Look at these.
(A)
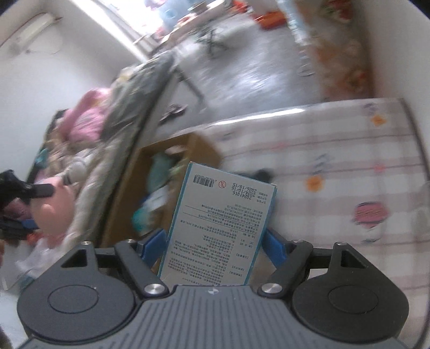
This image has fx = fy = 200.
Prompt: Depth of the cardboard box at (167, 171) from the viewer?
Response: The cardboard box at (167, 171) appears at a camera distance of 637 millimeters.

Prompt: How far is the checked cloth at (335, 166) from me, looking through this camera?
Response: From the viewpoint of this photo, the checked cloth at (335, 166) is 350 millimeters away.

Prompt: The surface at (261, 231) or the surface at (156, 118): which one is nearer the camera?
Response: Of the surface at (261, 231) and the surface at (156, 118), the camera is closer to the surface at (261, 231).

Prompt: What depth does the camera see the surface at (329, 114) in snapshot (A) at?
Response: The camera is separated from the surface at (329, 114) in snapshot (A) by 396 millimeters.

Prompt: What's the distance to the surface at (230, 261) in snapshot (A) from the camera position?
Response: The photo places the surface at (230, 261) in snapshot (A) at a depth of 118 millimeters.

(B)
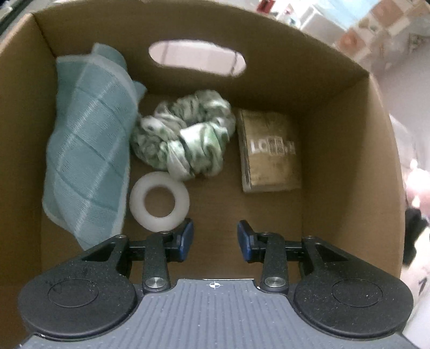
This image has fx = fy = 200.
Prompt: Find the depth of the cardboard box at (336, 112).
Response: Measured from the camera, the cardboard box at (336, 112) is 154 millimeters away.

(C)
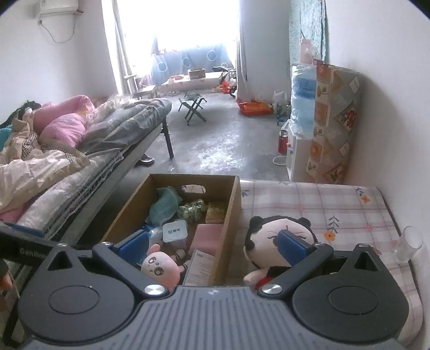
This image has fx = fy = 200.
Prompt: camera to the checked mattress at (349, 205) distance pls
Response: The distance from the camera to the checked mattress at (349, 205) is 517 millimeters.

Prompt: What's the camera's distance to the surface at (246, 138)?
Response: From where the picture was taken, the surface at (246, 138) is about 1841 millimeters away.

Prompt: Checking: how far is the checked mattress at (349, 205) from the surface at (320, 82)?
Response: The estimated distance from the surface at (320, 82) to the checked mattress at (349, 205) is 494 millimeters.

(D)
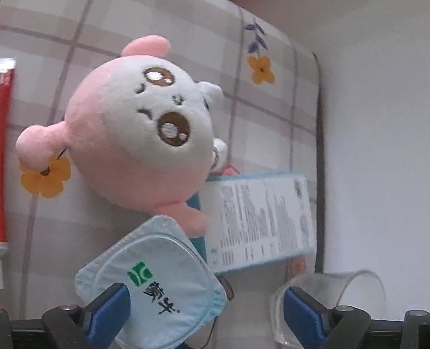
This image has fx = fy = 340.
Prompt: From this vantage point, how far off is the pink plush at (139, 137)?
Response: Relative to the camera, the pink plush at (139, 137) sits at a depth of 162 millimeters.

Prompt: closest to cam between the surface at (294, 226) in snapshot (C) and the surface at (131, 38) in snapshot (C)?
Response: Out of the surface at (294, 226) in snapshot (C) and the surface at (131, 38) in snapshot (C), closest to the camera is the surface at (294, 226) in snapshot (C).

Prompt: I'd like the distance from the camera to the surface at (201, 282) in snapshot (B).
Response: The camera is separated from the surface at (201, 282) in snapshot (B) by 63 millimeters.

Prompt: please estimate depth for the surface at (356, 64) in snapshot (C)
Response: The z-distance from the camera to the surface at (356, 64) in snapshot (C) is 602 millimeters.

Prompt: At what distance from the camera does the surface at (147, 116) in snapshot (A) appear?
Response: The camera is separated from the surface at (147, 116) in snapshot (A) by 1162 millimeters.

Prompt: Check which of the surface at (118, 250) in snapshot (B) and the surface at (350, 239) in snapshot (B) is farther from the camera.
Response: Of the surface at (118, 250) in snapshot (B) and the surface at (350, 239) in snapshot (B), the camera is farther from the surface at (350, 239) in snapshot (B).

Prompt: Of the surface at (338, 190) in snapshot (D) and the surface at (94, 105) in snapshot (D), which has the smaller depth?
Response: In the comparison between the surface at (338, 190) in snapshot (D) and the surface at (94, 105) in snapshot (D), the closer to the camera is the surface at (94, 105) in snapshot (D).

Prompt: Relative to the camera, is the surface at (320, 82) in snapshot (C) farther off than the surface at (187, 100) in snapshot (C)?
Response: No.

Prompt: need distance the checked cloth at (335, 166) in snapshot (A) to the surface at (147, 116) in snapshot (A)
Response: In the real scene, the checked cloth at (335, 166) in snapshot (A) and the surface at (147, 116) in snapshot (A) are separated by 1114 millimeters, point to point.

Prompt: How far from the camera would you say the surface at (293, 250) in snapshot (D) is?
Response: The surface at (293, 250) in snapshot (D) has a depth from the camera of 270 millimeters.

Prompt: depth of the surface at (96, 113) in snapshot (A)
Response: The camera is separated from the surface at (96, 113) in snapshot (A) by 1109 millimeters.

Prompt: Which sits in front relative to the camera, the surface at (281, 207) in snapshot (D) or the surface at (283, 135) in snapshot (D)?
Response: Of the surface at (281, 207) in snapshot (D) and the surface at (283, 135) in snapshot (D), nearest the camera position is the surface at (281, 207) in snapshot (D).

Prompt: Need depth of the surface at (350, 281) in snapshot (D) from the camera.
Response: From the lens, the surface at (350, 281) in snapshot (D) is about 220 millimeters away.

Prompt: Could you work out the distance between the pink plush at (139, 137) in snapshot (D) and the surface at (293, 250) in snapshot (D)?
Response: The actual distance between the pink plush at (139, 137) in snapshot (D) and the surface at (293, 250) in snapshot (D) is close to 169 millimeters.

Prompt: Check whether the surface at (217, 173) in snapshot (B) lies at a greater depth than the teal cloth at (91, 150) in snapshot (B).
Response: Yes.

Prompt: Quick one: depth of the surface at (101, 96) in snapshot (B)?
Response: The distance from the camera to the surface at (101, 96) in snapshot (B) is 109 millimeters.

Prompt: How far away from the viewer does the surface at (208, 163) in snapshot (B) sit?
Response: Relative to the camera, the surface at (208, 163) in snapshot (B) sits at a depth of 148 millimeters.

